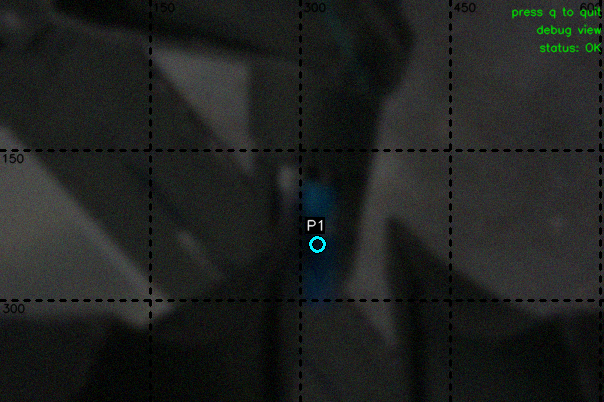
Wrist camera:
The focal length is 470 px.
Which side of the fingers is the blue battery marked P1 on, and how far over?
0.8 cm left
